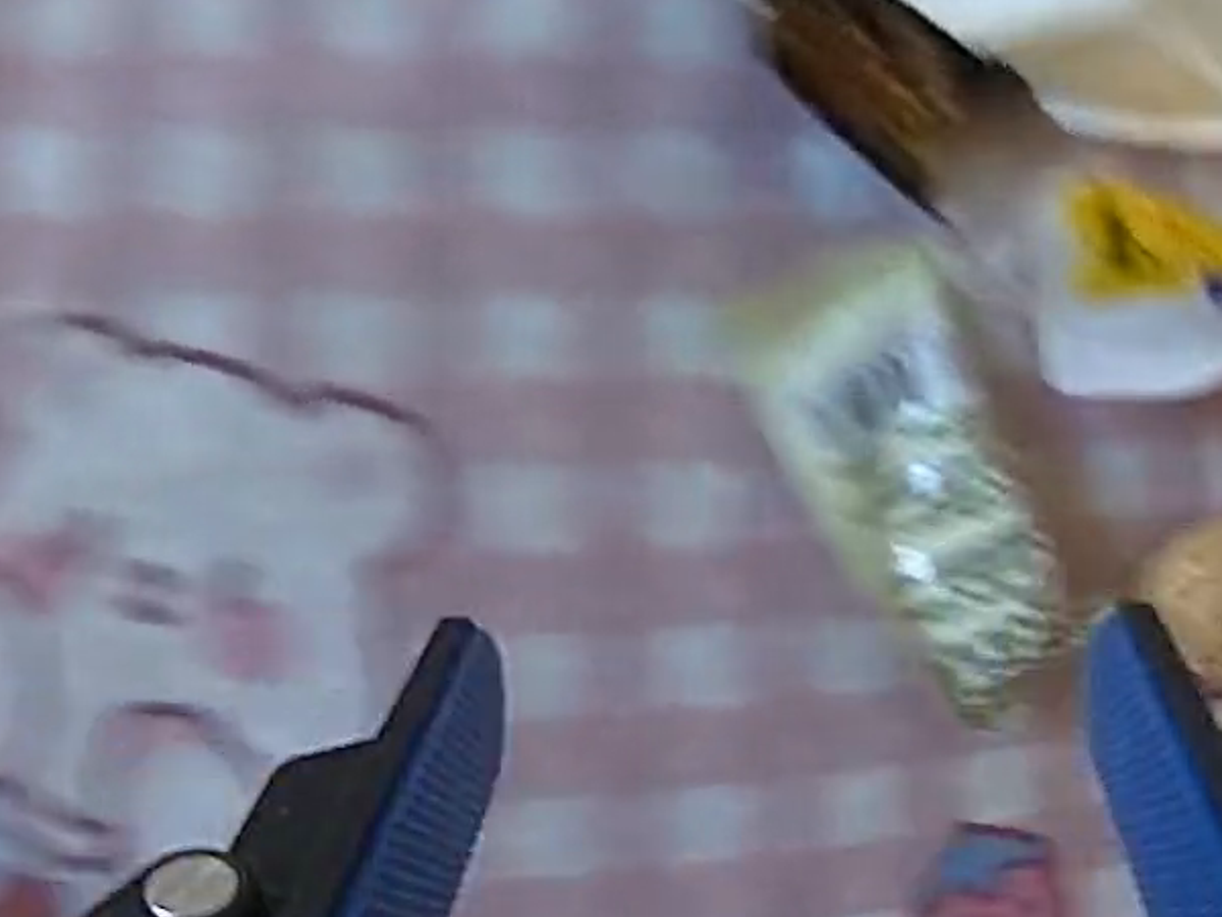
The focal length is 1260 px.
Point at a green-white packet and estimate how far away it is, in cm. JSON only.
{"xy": [913, 512], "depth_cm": 19.3}
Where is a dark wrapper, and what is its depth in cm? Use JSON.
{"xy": [882, 64], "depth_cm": 18.3}
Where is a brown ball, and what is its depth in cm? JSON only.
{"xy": [1218, 604], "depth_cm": 20.2}
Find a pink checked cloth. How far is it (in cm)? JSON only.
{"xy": [210, 104], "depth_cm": 16.7}
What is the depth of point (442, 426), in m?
0.173
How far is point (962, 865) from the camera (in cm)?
18.7
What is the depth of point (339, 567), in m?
0.165
